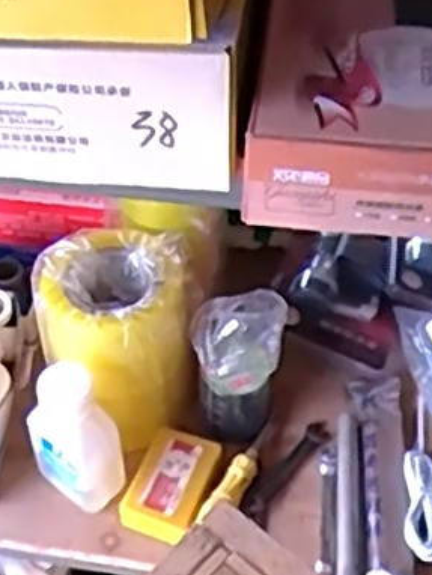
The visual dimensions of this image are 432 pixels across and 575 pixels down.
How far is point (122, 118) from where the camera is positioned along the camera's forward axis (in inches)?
17.44

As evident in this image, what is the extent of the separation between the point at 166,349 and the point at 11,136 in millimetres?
432

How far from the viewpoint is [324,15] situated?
0.499 meters

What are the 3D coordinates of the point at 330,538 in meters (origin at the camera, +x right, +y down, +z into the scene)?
(0.101, 0.220, 0.865)

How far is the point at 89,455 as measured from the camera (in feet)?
2.743

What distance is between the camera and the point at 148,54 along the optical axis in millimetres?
410

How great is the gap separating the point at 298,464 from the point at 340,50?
53.0 centimetres

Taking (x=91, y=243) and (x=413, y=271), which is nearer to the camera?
(x=91, y=243)

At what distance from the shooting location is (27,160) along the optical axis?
47.5 centimetres

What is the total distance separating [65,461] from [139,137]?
0.461m

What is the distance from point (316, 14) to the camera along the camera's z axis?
499 millimetres

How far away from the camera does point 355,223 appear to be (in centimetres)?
45.1

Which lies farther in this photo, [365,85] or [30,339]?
[30,339]

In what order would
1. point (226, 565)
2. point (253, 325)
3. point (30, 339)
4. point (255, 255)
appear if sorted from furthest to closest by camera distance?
point (255, 255) → point (30, 339) → point (253, 325) → point (226, 565)

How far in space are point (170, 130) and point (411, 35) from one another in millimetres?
144

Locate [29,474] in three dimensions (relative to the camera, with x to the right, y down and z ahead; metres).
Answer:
(-0.179, 0.178, 0.909)

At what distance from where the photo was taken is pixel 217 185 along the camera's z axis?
0.471 m

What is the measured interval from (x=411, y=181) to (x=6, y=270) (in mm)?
687

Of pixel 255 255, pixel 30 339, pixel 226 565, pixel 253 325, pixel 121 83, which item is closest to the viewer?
pixel 226 565

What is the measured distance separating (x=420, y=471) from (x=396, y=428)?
0.055 metres

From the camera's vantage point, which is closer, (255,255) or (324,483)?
(324,483)

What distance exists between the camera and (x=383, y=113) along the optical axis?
17.24 inches

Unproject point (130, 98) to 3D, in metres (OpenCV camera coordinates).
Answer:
(-0.041, -0.090, 0.433)
